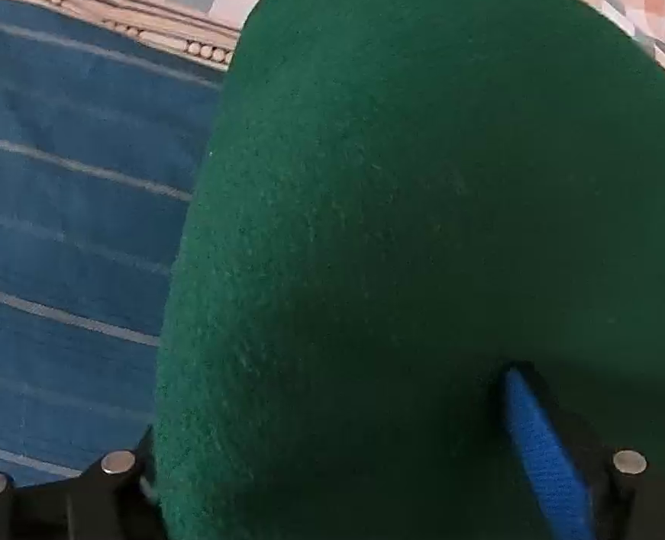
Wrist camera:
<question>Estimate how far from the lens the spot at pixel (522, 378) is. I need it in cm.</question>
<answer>It's about 10 cm away.</answer>
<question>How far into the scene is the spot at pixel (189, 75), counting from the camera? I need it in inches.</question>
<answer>8 in.</answer>
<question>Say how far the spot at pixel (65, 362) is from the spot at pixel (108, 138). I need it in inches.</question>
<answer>Best guess: 4 in.</answer>
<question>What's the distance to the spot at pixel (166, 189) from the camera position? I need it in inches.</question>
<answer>Maybe 7 in.</answer>
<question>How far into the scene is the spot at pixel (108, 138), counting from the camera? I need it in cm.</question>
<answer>Maybe 17 cm.</answer>
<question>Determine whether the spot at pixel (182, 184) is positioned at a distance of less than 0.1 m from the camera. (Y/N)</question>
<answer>N</answer>
